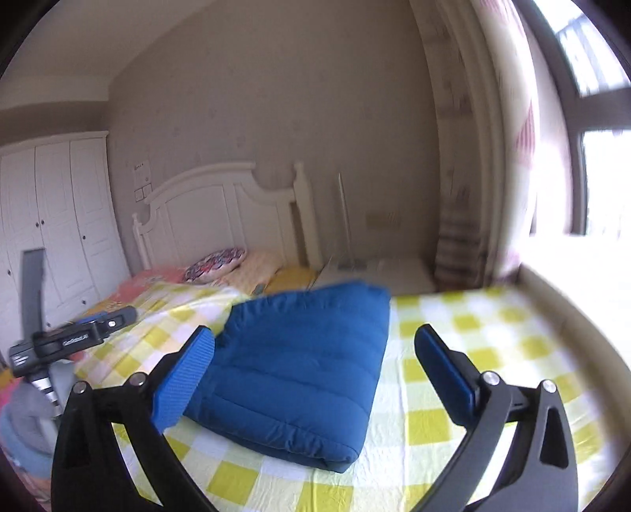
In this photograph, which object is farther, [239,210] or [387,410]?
[239,210]

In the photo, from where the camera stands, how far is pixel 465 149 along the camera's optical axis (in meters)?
0.74

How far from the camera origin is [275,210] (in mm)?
1285

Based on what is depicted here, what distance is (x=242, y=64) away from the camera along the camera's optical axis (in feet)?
3.50

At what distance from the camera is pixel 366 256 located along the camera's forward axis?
1.27 metres

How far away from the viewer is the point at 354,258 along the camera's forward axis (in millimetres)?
1293

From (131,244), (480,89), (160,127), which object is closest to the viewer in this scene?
(480,89)

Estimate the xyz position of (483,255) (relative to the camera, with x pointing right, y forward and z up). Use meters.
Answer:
(0.644, 0.767, 0.022)

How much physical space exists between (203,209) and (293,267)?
680 mm

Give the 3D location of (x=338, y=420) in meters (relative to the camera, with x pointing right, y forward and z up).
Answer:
(0.023, 0.194, -0.151)

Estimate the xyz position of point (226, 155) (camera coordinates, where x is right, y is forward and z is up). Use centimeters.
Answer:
(-52.2, 127.3, 62.0)

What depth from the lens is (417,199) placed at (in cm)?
112.3

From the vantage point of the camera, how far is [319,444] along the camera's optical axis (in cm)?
17.5

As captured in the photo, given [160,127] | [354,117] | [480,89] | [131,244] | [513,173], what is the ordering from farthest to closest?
[131,244]
[160,127]
[354,117]
[480,89]
[513,173]

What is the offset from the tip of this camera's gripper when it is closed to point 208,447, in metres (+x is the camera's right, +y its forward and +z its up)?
(-0.151, 0.113, -0.226)

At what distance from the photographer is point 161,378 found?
0.07 m

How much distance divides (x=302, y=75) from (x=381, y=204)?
0.83 meters

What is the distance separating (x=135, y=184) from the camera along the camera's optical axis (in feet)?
4.94

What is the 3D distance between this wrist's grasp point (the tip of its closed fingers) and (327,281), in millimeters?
1036

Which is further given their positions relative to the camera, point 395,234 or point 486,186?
point 395,234

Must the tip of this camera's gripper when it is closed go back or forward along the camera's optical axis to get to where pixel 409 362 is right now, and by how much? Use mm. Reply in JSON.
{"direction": "forward", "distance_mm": 242}

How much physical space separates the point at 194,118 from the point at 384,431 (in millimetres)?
1747

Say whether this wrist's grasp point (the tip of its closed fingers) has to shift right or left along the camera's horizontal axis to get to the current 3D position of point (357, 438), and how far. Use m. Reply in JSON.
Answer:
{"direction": "right", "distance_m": 0.039}

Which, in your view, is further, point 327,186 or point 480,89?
point 327,186

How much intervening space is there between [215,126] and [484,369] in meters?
1.63

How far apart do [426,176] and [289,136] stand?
739 millimetres

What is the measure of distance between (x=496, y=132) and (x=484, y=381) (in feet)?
2.52
